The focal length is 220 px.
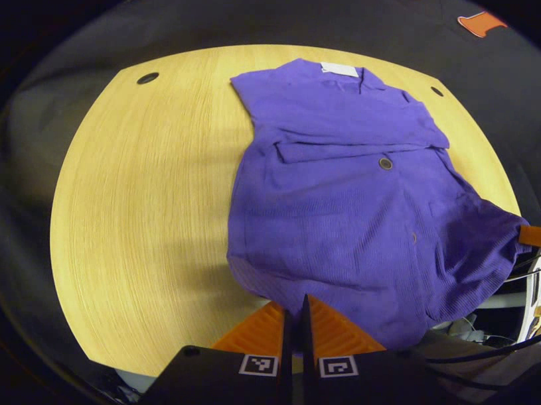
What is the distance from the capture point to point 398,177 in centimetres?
27.3

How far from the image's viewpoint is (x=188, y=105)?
329 millimetres

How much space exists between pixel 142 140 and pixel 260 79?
25.3cm

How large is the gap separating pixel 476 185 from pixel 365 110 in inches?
12.78

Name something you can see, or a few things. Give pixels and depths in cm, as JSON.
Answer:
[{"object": "purple buttoned garment", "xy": [337, 197], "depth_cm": 25.3}, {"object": "wooden table", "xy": [138, 204], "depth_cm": 24.8}]

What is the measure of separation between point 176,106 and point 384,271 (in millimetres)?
443

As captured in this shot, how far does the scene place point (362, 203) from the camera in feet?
0.829

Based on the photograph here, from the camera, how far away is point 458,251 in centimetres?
21.5

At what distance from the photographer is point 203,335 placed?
0.615 feet

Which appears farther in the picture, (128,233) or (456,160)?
(456,160)

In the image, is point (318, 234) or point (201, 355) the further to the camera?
point (318, 234)

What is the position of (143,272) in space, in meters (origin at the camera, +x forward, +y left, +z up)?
(0.213, 0.158, -0.092)

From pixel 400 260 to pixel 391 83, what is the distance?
52.1 cm

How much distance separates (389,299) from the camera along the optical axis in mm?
199

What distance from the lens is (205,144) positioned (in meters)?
0.292

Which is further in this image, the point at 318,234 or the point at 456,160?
the point at 456,160

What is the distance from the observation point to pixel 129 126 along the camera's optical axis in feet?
1.002

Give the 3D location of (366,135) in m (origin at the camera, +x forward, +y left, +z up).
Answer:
(0.294, -0.147, 0.122)
